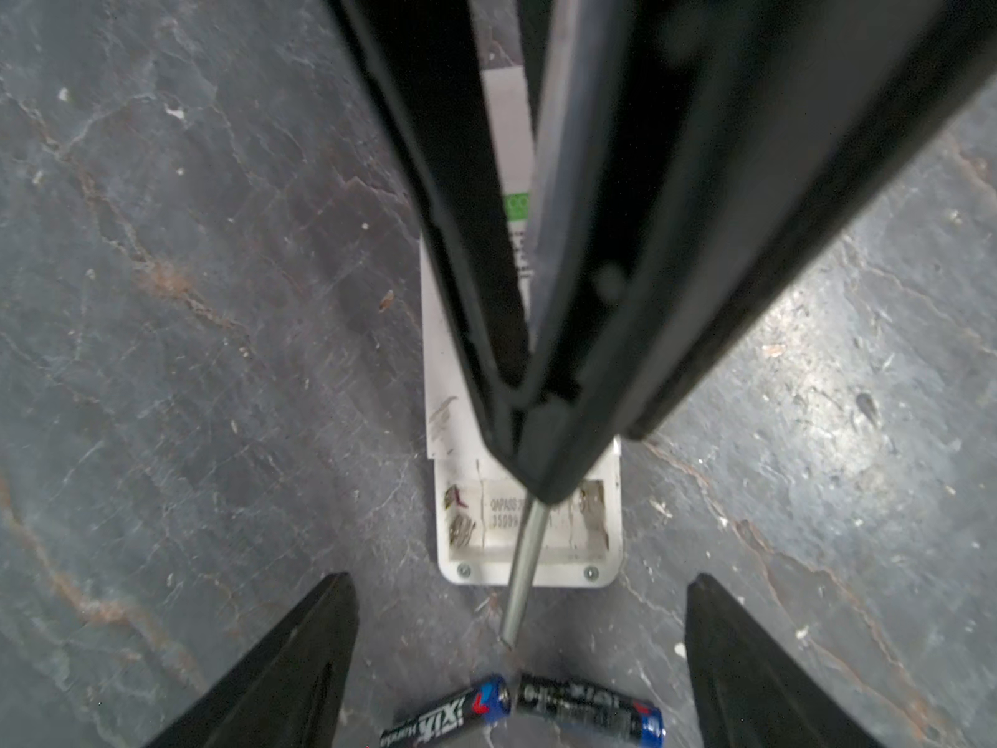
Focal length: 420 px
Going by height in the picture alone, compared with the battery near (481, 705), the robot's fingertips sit higher.
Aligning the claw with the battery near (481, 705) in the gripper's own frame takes 1.0cm to the left and 5.7cm down.
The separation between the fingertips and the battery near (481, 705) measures 5.8cm.
